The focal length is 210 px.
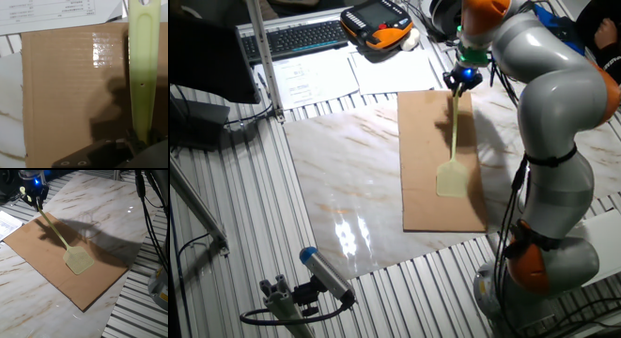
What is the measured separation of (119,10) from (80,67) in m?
0.103

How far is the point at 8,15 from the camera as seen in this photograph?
323 mm

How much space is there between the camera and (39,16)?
32.1 centimetres

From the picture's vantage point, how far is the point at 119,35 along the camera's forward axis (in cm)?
31.4

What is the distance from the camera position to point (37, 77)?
1.079 feet

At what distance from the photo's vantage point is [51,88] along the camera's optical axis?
0.329 meters

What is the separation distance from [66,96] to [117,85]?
0.264 feet

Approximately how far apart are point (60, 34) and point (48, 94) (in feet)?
0.300

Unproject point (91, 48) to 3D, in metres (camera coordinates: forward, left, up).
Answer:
(0.318, -0.012, 0.054)

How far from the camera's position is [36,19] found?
1.055 ft

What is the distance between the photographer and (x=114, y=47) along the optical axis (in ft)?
1.032

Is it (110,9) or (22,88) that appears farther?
(22,88)

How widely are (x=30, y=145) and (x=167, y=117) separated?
21.9cm

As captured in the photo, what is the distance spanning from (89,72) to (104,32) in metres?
0.064

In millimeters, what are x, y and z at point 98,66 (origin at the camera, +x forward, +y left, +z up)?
(318, -22, 26)

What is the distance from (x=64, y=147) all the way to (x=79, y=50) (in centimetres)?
15.2

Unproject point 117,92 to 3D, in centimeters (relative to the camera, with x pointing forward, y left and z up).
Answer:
(32.0, -5.1, -1.3)

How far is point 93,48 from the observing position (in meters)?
0.318

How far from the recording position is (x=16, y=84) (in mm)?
334

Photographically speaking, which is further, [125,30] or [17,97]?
[17,97]
